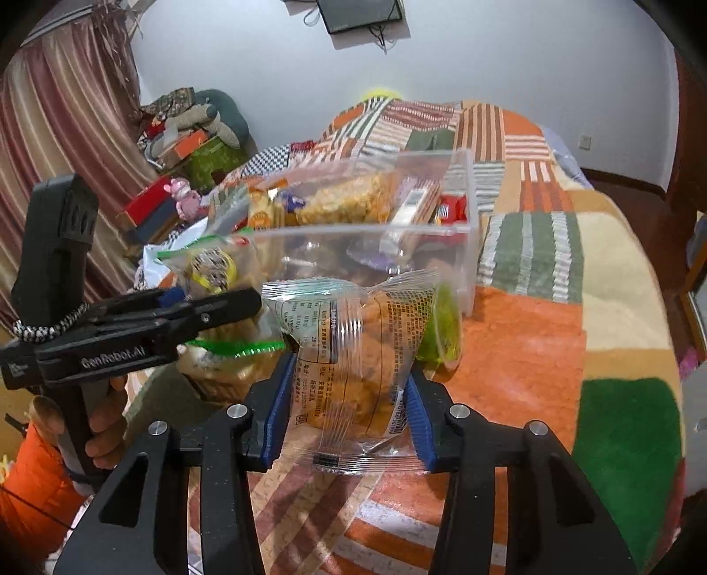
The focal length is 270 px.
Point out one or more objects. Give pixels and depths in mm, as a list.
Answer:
- bin (460, 248): 148 mm

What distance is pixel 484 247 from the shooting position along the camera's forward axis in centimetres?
21.8

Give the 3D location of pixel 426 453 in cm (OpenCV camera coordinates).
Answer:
(2.4, 4.7, 6.8)

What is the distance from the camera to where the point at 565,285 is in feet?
0.554

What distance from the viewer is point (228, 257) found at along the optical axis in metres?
0.168

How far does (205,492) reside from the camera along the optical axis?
4.4 cm

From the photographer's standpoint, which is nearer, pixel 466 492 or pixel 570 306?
pixel 466 492

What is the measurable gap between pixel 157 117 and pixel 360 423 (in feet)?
7.127

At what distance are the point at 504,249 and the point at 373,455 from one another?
0.191 meters

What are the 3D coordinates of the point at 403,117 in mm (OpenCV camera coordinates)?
(142, -430, 560)

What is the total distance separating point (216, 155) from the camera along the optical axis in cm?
136.6

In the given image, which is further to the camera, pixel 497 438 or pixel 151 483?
pixel 497 438

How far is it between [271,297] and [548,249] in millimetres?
222

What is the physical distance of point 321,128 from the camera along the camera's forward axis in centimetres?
142.4

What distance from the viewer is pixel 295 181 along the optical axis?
32.1 centimetres

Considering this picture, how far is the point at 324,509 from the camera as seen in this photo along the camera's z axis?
106 mm

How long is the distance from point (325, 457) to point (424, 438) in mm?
64

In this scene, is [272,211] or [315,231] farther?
[272,211]
